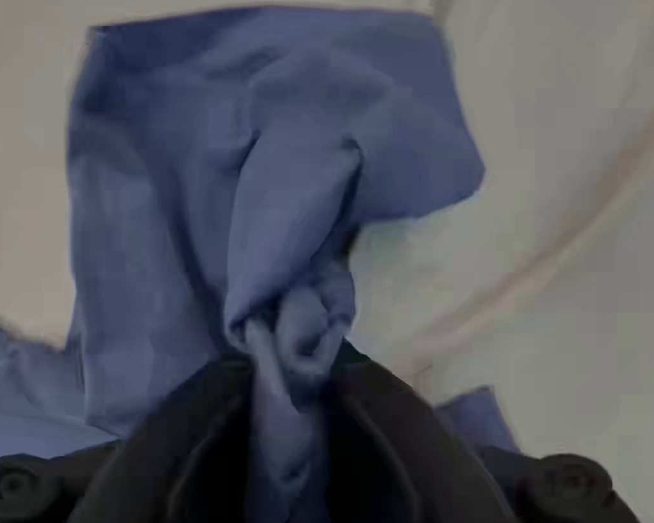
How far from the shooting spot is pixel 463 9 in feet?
0.59

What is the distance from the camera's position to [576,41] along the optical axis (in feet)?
0.61

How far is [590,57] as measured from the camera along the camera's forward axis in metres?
0.19

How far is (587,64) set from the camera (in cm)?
18.6

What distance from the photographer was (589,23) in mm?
187

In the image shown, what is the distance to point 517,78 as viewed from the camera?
0.18 m
